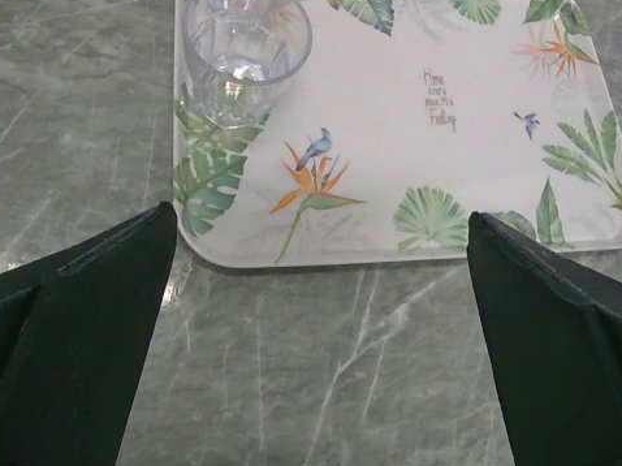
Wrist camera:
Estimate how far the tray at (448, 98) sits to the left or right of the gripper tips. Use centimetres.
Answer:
10.3 centimetres right.
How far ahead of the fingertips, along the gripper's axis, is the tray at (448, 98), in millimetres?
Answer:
Approximately 269 millimetres.
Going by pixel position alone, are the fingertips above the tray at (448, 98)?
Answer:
No.
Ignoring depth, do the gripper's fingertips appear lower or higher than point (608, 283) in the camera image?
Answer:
Higher.
